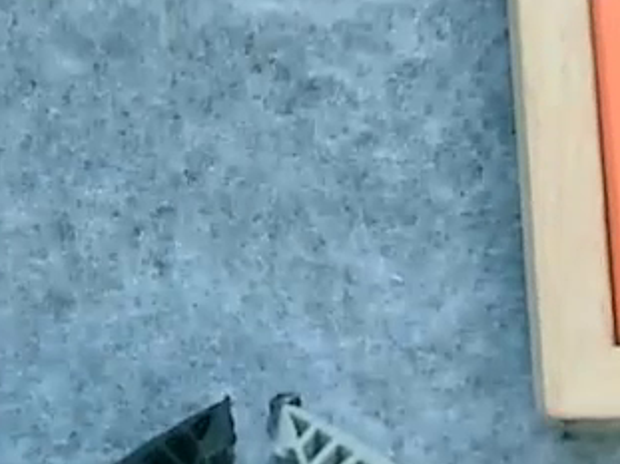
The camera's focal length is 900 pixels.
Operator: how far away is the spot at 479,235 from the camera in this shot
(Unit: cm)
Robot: 13.2 cm
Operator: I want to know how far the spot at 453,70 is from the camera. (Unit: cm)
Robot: 13.6 cm
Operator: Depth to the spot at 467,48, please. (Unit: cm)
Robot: 13.6 cm
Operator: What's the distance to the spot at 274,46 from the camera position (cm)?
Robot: 13.7 cm
